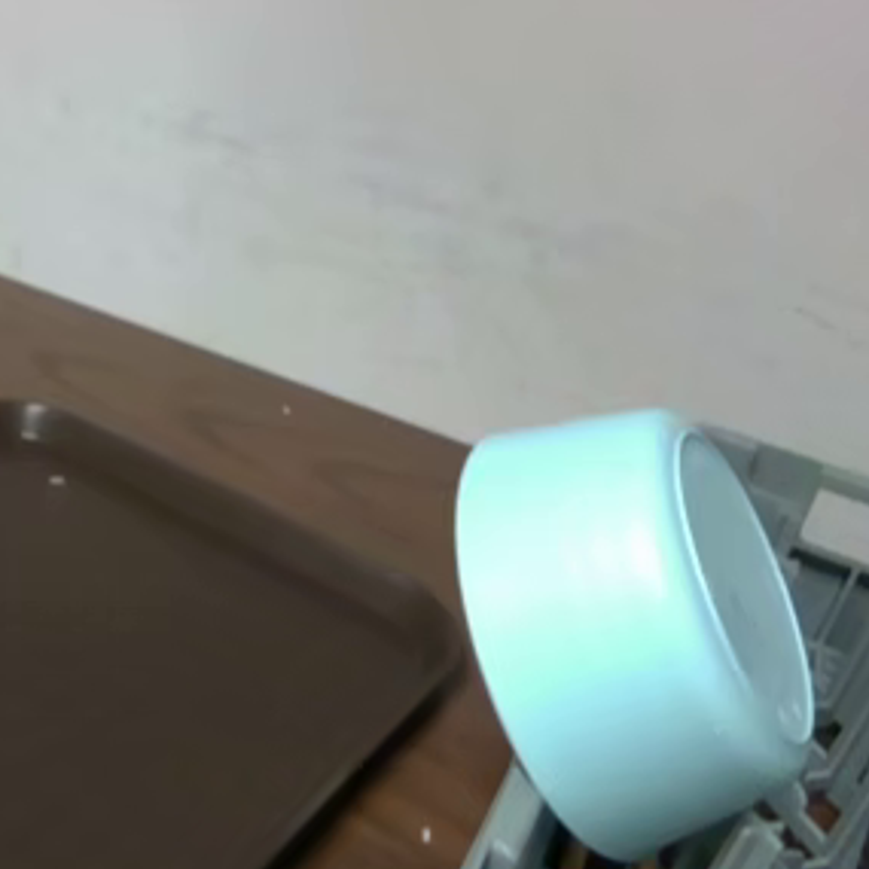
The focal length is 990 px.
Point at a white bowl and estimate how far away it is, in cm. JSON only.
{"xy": [638, 641], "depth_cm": 21.2}
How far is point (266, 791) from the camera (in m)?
0.344
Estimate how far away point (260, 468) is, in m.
0.560
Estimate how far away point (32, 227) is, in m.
0.731
